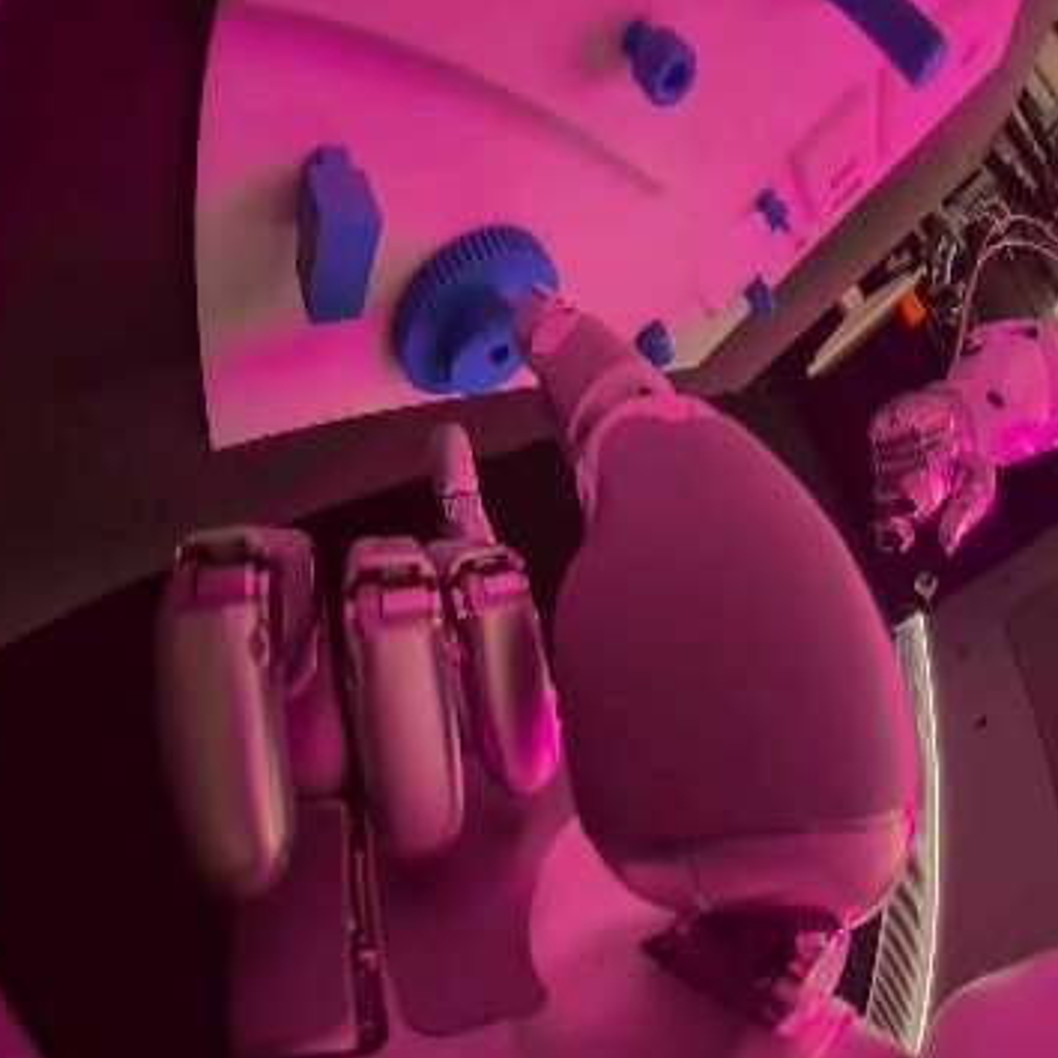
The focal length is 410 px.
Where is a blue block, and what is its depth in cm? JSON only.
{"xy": [339, 231], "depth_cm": 5.9}
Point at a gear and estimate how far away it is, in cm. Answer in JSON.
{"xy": [476, 306], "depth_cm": 11.6}
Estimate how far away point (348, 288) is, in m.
0.069
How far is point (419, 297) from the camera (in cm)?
10.9
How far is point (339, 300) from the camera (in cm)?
7.0
